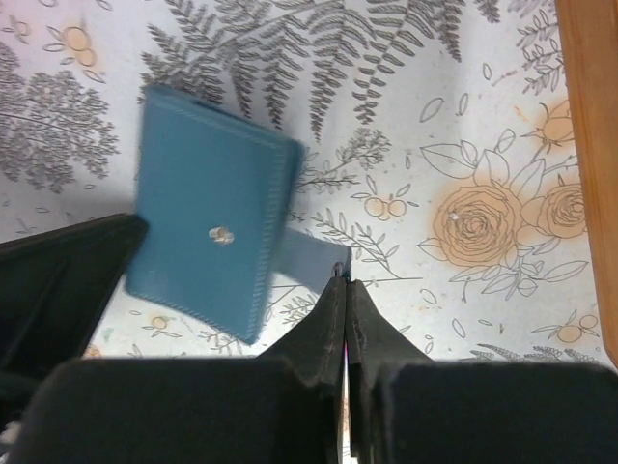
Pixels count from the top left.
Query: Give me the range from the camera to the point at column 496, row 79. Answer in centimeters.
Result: 16.4cm.
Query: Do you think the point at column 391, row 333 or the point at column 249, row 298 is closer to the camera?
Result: The point at column 391, row 333.
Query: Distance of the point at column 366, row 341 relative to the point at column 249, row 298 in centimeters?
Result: 12.1cm.
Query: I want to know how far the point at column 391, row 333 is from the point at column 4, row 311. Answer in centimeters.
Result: 16.1cm.
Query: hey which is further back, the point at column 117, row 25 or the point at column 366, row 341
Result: The point at column 117, row 25.
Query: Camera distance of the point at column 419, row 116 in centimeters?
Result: 17.6cm.
